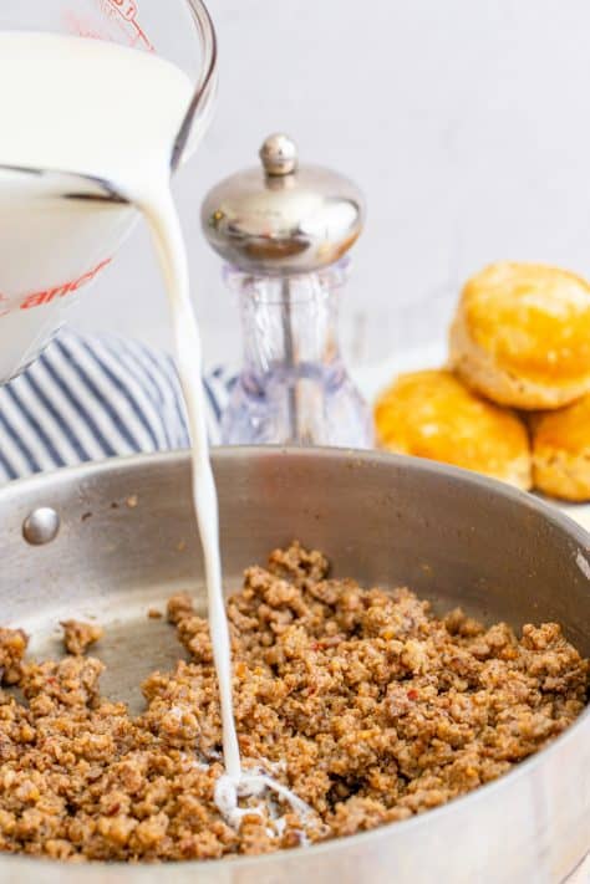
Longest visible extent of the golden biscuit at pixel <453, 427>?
Somewhere around 6.3 centimetres.
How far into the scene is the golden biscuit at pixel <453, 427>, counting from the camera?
Around 81.9 centimetres.
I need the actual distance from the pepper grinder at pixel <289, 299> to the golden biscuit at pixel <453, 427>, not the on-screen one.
I'd say 8.1 centimetres.
